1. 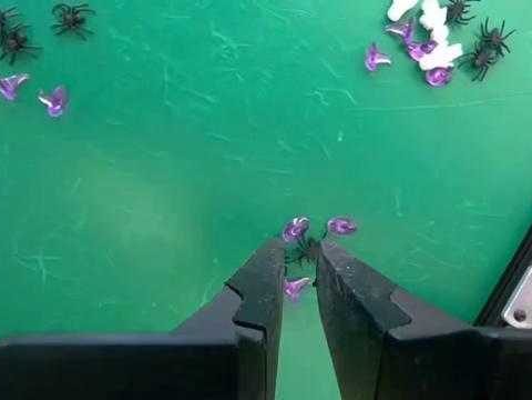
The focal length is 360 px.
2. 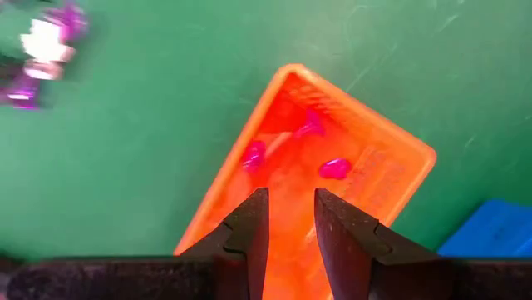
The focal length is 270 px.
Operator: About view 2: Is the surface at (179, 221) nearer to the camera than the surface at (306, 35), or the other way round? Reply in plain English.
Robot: The surface at (306, 35) is nearer the lens.
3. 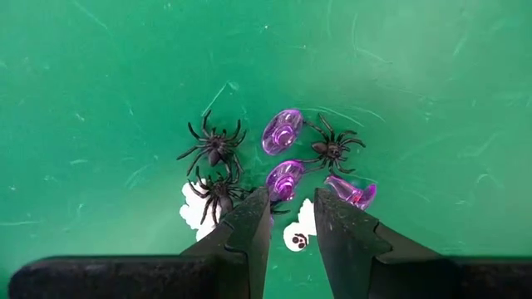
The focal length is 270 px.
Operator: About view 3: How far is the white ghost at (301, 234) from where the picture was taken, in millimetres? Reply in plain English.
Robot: About 138 mm from the camera.
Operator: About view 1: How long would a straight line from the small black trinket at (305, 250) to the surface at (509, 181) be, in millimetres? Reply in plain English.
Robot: Estimated: 183 mm.
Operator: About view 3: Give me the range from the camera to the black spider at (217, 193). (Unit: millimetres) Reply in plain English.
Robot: Maybe 128 mm.
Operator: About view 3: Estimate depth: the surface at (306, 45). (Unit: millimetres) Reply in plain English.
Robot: Maybe 120 mm.
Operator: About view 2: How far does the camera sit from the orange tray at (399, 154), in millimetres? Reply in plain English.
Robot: About 182 mm from the camera.
